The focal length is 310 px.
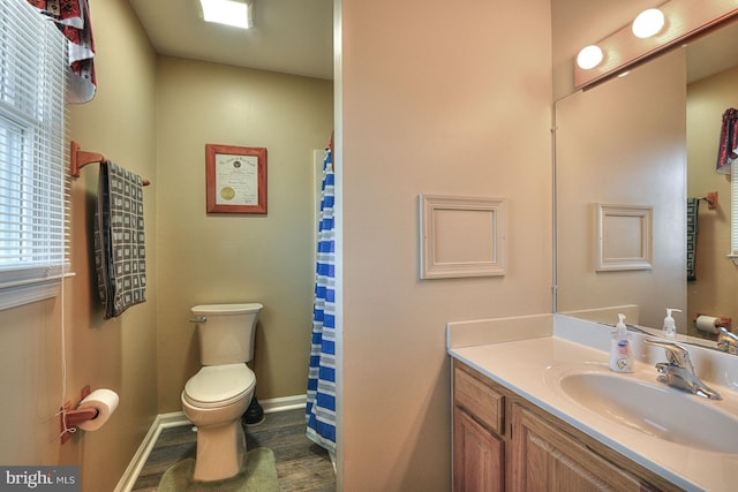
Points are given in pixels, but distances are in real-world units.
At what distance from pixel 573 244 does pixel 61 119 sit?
2166 mm

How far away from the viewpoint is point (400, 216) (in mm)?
1294

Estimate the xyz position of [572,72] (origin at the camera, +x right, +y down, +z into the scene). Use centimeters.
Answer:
(96, -82, 146)

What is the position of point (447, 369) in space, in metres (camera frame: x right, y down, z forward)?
(0.35, 0.54, 1.36)

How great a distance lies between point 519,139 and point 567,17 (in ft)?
2.10

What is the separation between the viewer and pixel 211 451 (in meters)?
1.68

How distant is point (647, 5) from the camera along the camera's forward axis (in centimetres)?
120

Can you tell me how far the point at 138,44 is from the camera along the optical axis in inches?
72.9

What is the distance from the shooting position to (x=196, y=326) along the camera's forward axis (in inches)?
88.1

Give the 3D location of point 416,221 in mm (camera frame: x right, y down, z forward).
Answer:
(202, -102, 1309)

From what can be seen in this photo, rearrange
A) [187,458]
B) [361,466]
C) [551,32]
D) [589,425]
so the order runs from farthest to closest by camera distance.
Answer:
[187,458], [551,32], [361,466], [589,425]

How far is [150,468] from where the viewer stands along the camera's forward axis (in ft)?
5.82

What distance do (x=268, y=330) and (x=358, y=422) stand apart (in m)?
1.34

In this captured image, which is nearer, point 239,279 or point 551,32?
point 551,32

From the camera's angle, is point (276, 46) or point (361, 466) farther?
point (276, 46)

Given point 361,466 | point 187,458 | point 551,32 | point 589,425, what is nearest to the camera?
point 589,425

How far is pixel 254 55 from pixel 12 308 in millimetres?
2048

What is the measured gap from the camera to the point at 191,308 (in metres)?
2.22

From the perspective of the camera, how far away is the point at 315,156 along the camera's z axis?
2459mm

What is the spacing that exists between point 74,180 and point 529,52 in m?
2.05

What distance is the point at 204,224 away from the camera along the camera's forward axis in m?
2.27

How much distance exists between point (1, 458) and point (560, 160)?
2.25 metres

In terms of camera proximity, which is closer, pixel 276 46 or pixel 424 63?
pixel 424 63
